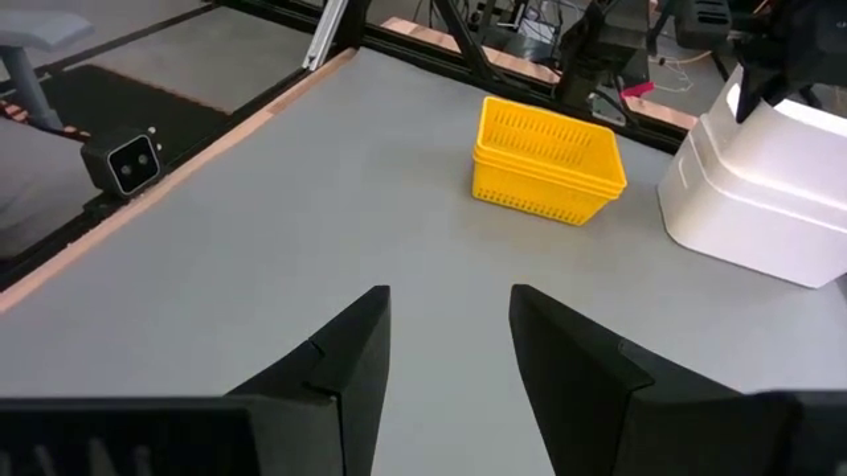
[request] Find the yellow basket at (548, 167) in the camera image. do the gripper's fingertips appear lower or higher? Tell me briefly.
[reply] In the camera image, the gripper's fingertips appear lower than the yellow basket at (548, 167).
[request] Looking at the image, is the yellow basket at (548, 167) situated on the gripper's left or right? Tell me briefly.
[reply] Right for the yellow basket.
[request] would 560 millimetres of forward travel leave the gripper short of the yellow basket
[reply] No.
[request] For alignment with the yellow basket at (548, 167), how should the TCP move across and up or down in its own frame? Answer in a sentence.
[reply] Shift 109 millimetres to the right and 28 millimetres down.
